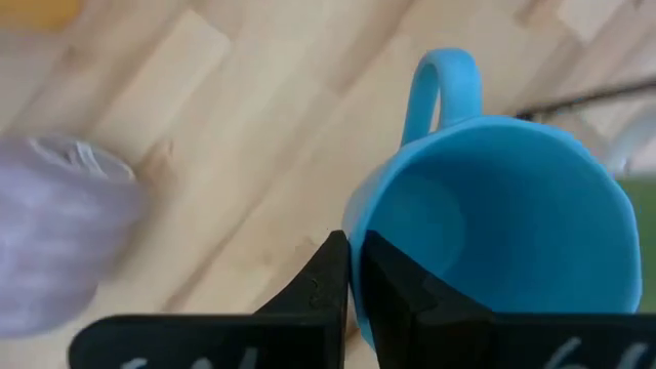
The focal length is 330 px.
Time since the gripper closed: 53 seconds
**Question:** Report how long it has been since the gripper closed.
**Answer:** 53 seconds

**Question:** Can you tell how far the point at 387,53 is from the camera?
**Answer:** 26.5 cm

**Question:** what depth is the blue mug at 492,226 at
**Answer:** 14.3 cm

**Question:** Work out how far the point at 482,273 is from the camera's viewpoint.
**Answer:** 14.3 cm

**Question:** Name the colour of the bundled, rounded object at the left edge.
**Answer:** Pale lavender-grey

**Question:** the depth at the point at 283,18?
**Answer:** 25.7 cm

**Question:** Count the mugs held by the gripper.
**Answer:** The gripper is holding one mug.

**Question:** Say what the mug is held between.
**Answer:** The mug's rim is between the two black gripper jaws.

